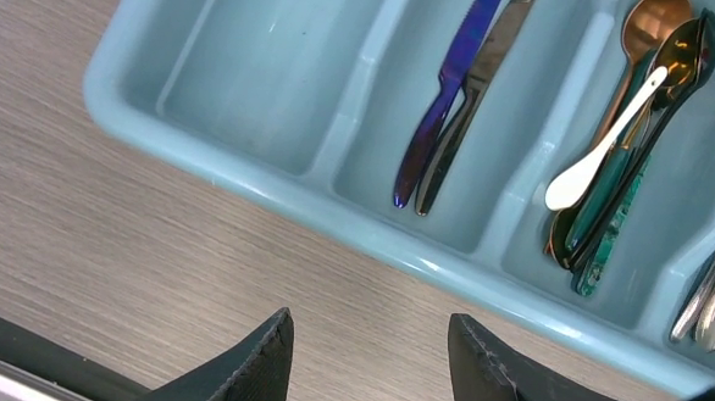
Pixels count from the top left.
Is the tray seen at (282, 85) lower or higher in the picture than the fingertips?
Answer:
higher
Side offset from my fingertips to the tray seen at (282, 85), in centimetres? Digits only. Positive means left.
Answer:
+6.9
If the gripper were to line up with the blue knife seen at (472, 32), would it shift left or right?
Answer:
right
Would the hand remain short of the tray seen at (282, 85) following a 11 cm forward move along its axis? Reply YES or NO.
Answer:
YES
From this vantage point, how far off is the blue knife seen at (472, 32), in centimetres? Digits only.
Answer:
35.7
